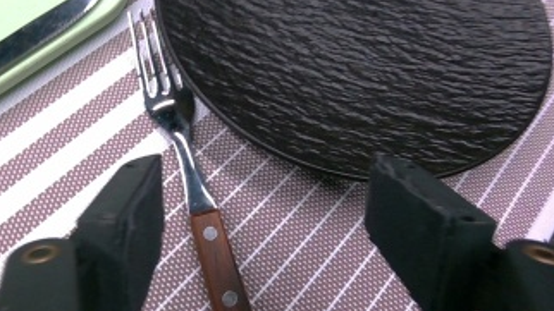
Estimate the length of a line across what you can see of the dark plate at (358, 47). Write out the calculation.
Physical size ≈ 18.6 cm
Edges: (178, 66), (551, 66)
Size in pixels = 551 − 178 = 373 px
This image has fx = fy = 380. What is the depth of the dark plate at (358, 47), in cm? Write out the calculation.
Depth = focal length × physical size / size in pixels = 380 × 18.6 / 373 = 18.9 cm
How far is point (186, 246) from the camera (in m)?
0.161
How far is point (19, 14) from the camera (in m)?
0.195
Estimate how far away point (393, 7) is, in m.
0.213
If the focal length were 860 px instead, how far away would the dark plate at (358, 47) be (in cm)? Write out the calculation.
Depth = focal length × physical size / size in pixels = 860 × 18.6 / 373 = 42.9 cm
